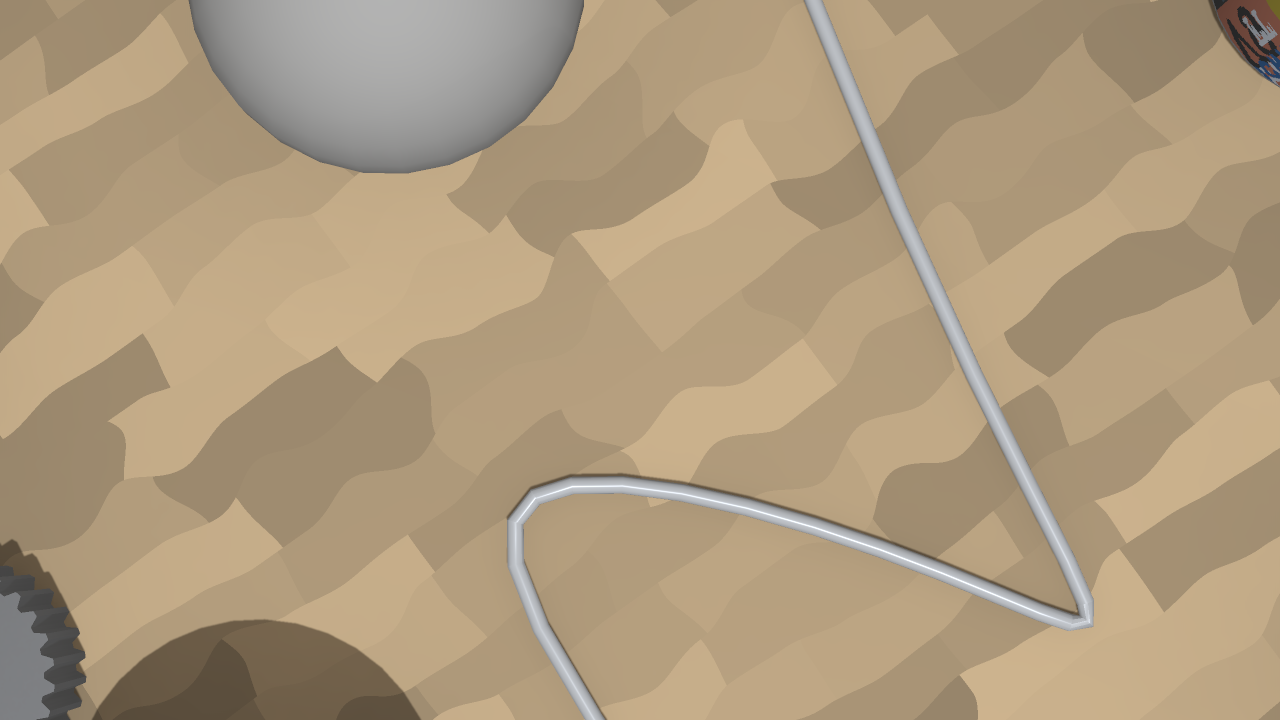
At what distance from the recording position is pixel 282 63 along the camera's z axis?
1.174ft

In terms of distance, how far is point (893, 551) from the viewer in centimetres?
40.5

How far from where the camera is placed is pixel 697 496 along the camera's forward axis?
40.6cm

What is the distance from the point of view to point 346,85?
1.171 feet

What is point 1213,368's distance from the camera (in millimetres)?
411

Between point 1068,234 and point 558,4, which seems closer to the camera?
point 558,4

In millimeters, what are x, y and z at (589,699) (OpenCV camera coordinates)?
(-9, 60, 404)

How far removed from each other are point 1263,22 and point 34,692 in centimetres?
23.9

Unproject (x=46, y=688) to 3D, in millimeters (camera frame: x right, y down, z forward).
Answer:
(-101, 56, 385)

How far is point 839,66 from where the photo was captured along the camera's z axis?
1.351ft

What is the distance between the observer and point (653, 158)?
1.357ft

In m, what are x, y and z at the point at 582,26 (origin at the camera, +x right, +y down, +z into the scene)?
(-0.011, -0.061, 0.415)

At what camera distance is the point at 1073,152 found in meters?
0.414

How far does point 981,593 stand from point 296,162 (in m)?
0.146

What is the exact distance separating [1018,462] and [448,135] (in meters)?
0.119

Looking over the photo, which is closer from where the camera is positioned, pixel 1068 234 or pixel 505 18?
pixel 505 18

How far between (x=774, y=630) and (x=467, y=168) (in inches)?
3.95

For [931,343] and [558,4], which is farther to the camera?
[931,343]

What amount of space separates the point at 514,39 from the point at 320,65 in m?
0.031

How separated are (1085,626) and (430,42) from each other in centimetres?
15.7

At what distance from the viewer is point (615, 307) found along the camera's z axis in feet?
1.350
